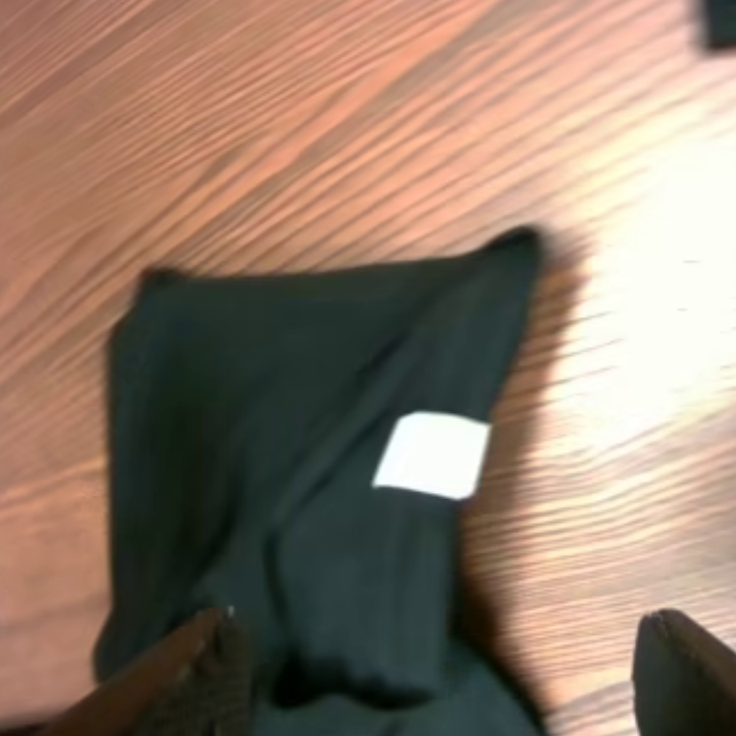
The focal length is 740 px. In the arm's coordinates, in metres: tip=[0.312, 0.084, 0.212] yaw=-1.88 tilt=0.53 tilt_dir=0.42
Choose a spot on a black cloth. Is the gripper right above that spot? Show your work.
Black cloth: at (270, 366)
Spot straight below the gripper: (639, 443)
Gap right in the image ≈ -0.161 m
Gap up in the image ≈ 0.028 m
Image right, in the arm's axes = (cos(yaw), sin(yaw)) = (cos(-1.88), sin(-1.88)) = (-0.304, -0.953)
Image up, in the arm's axes = (-sin(yaw), cos(yaw)) = (0.953, -0.304)
Move = gap right × image right + gap up × image up = -0.161 × (-0.304, -0.953) + 0.028 × (0.953, -0.304) = (0.076, 0.145) m
Target = tip + move = (0.312, 0.084) + (0.076, 0.145) = (0.388, 0.229) m
Length of the move = √(0.076² + 0.145²) = 0.164 m
Lined up (within 0.02 m)? 0.164 ≥ 0.02, so no
